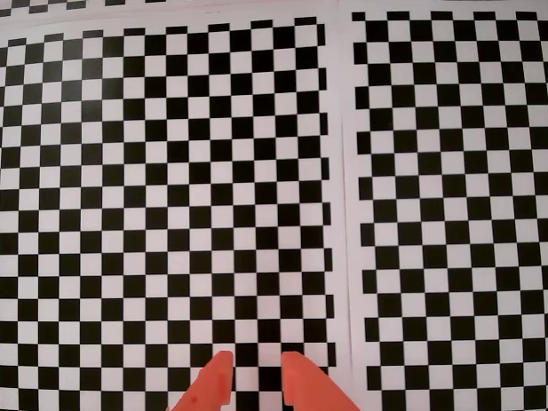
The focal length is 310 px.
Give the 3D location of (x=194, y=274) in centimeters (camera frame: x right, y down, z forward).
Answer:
(-2.3, 2.0, 8.8)

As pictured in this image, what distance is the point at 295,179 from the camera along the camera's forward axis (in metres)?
0.089

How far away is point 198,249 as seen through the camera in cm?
8.8

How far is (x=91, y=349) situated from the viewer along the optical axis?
8.7 cm

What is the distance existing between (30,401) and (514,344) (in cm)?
13.8

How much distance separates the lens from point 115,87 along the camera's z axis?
0.093 metres

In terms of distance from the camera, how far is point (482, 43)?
89 millimetres

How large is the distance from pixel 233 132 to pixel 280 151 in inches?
0.59

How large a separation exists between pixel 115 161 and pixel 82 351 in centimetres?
5.6

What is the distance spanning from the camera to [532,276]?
85 mm

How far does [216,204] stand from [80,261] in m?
0.043

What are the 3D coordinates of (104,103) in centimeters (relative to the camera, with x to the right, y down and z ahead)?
(-5.1, -3.0, 9.2)

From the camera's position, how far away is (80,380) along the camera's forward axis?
0.086 metres

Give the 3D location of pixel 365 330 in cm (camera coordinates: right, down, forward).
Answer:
(2.5, 3.5, 8.5)

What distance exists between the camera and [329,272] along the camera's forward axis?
8.7 cm

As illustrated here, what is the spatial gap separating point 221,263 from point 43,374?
0.061 meters

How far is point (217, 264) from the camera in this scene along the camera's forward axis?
8.8 centimetres

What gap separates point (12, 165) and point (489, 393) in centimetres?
15.2
